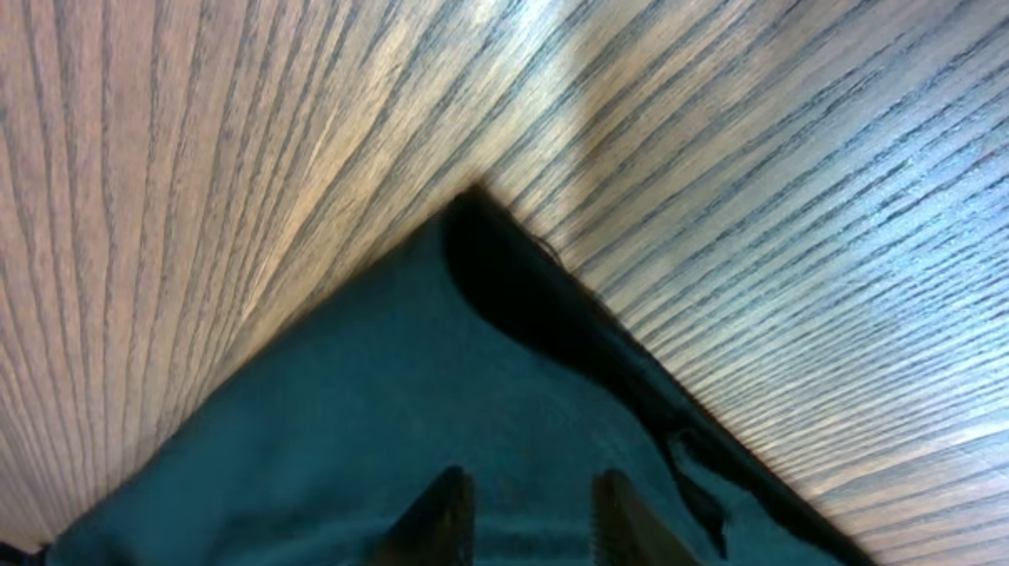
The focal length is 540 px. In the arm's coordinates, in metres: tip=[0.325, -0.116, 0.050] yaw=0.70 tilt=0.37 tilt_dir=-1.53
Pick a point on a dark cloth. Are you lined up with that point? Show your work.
Dark cloth: at (458, 364)
Going straight down, the gripper lands at: (583, 292)
Offset right in the picture ≈ -0.035 m
Offset up in the picture ≈ -0.034 m
Picture right, in the arm's axes = (cos(yaw), sin(yaw)) = (cos(0.70), sin(0.70)) = (0.765, 0.644)
Picture up, in the arm's axes = (-sin(yaw), cos(yaw)) = (-0.644, 0.765)
Move = offset right × picture right + offset up × picture up = -0.035 × (0.765, 0.644) + (-0.034) × (-0.644, 0.765) = (-0.005, -0.049) m
New position = tip + move = (0.325, -0.116) + (-0.005, -0.049) = (0.320, -0.165) m
Length of the move = √((-0.005)² + (-0.049)²) = 0.049 m
Lined up (within 0.02 m)? 0.049 ≥ 0.02, so no
